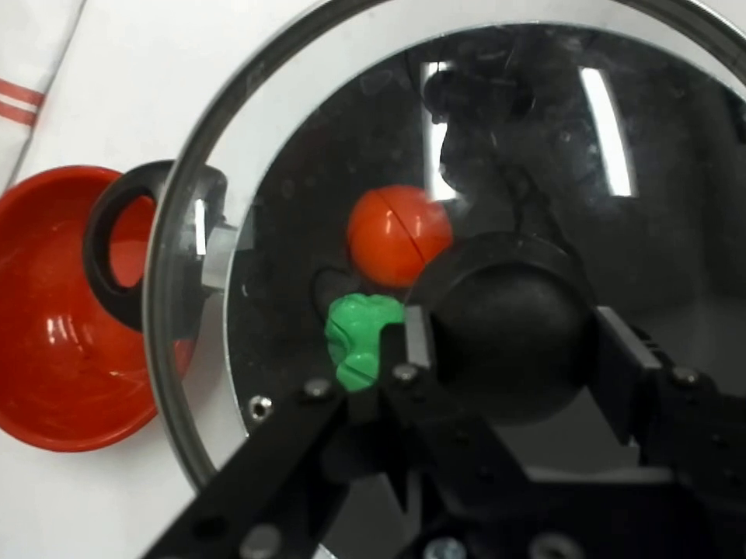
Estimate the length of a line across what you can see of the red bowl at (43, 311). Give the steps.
Real size ≈ 15.5 cm
Opposite edges: (23, 183), (65, 451)
Apparent size = √((65 − 23)² + (451 − 183)²) = 271 px
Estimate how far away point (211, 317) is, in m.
0.226
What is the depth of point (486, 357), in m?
0.161
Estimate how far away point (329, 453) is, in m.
0.108
